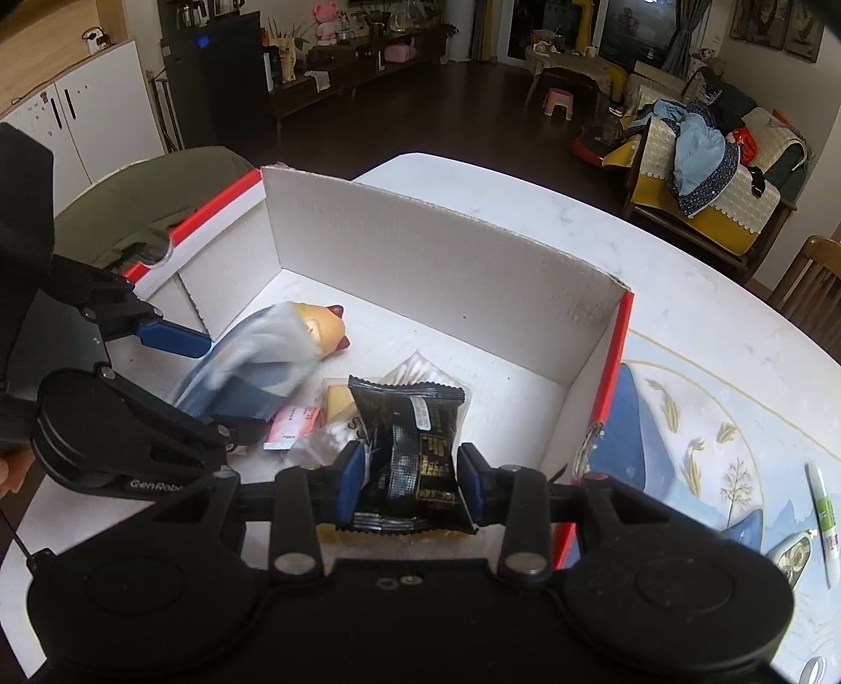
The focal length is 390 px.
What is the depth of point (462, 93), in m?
2.633
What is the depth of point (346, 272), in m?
0.309
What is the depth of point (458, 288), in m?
0.266
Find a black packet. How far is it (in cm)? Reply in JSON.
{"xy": [413, 492], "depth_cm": 13.4}
